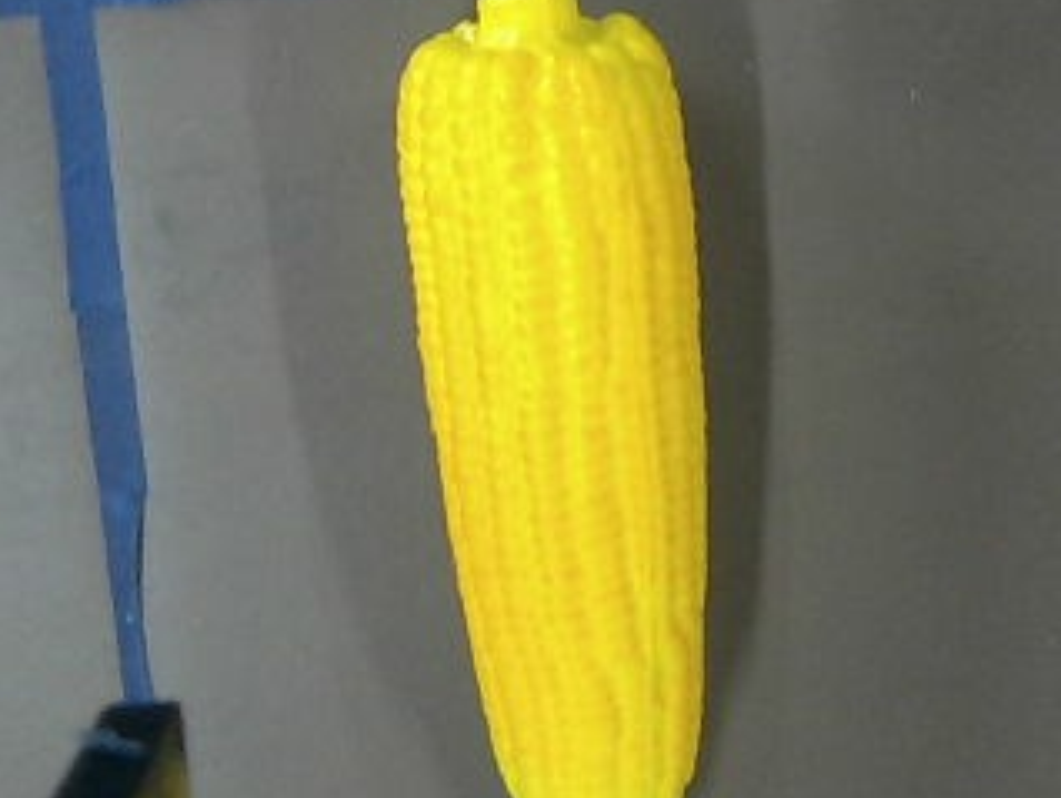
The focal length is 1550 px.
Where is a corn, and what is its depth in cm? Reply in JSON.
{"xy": [545, 171], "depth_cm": 25.5}
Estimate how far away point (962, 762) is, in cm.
32.7
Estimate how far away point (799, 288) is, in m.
0.304
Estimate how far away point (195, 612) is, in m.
0.315
